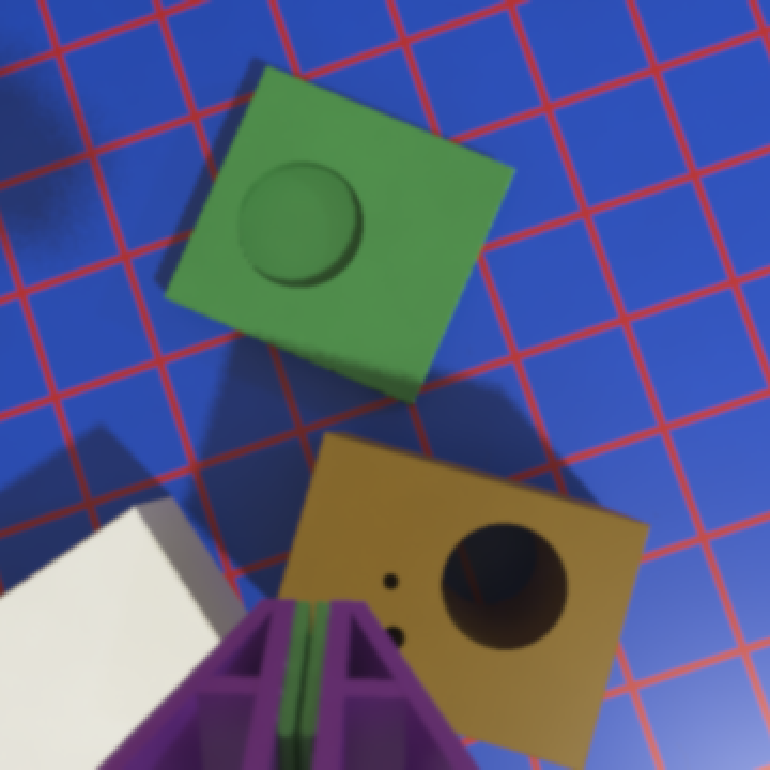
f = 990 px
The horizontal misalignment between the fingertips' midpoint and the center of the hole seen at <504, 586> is 3.7 centimeters.
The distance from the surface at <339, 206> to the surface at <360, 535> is 11.9 centimeters.
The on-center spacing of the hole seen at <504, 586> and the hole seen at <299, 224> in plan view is 12.2 centimeters.
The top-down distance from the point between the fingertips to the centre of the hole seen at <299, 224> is 9.8 centimeters.
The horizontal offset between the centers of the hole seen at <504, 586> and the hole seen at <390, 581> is 2.9 centimeters.
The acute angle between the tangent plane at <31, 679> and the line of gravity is 90°.
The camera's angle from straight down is 4°.
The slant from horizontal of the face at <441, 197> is 0°.
